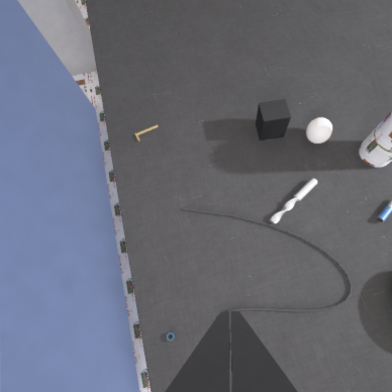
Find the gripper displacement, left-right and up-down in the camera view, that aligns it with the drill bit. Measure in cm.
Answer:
9.7 cm right, then 2.6 cm up
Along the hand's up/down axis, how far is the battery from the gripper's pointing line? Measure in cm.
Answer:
1.3 cm up
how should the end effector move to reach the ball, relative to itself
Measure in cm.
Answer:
14.1 cm right, then 13.2 cm up, then 28.0 cm forward
